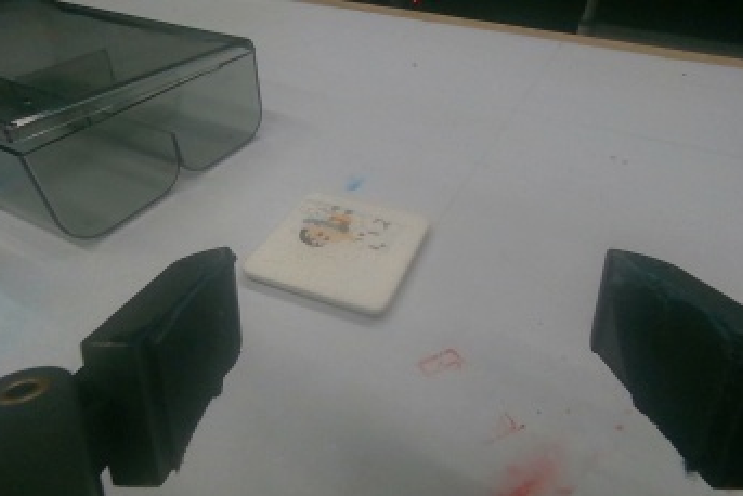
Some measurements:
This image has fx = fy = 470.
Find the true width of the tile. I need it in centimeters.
5.7 centimeters.
